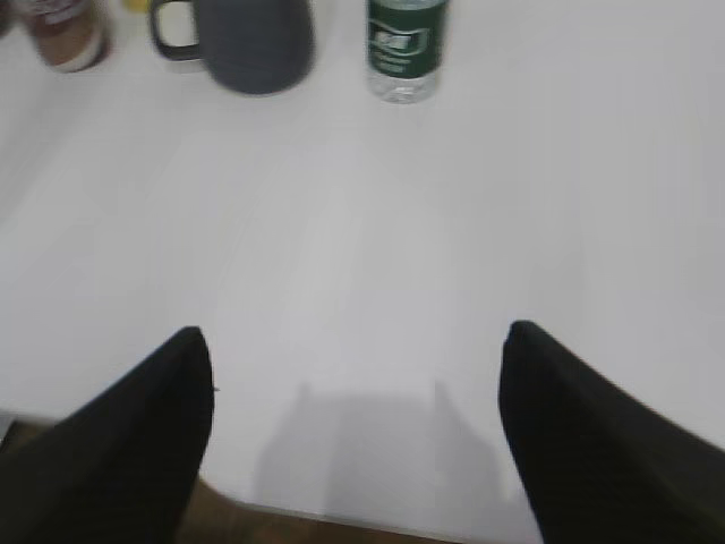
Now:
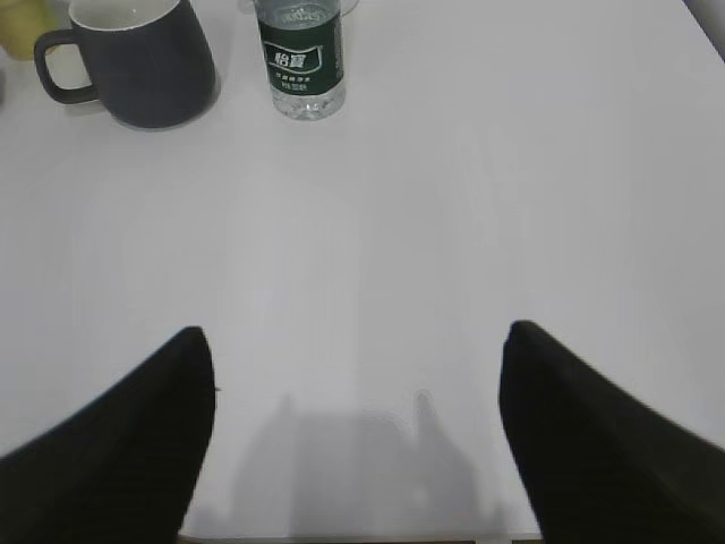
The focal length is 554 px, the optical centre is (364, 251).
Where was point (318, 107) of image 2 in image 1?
[411, 91]
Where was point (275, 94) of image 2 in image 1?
[371, 73]
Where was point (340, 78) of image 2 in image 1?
[438, 64]
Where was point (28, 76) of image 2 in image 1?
[140, 28]
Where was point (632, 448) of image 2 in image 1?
on the gripper
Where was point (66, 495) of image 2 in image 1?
on the gripper
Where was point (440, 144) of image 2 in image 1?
[532, 144]
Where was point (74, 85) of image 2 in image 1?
[180, 42]
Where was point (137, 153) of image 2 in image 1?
[230, 116]
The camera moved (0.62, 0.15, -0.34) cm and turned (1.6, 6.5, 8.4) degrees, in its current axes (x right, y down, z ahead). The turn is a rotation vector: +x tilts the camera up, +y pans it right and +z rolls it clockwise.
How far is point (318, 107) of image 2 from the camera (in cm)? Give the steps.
Match in image 1: (411, 91)
Lens distortion: small
With the camera's turn undone = (411, 91) rotated by (-1.6, -6.5, -8.4) degrees = (326, 107)
Shift in x = 326 - 318 = 8 px, too small to triangulate
Depth by eye ~ 40.2 cm
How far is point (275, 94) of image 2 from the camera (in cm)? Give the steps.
Match in image 1: (371, 73)
Lens distortion: small
With the camera's turn undone = (371, 73) rotated by (-1.6, -6.5, -8.4) degrees = (283, 94)
Shift in x = 283 - 275 = 8 px, too small to triangulate
Depth by eye ~ 39.9 cm
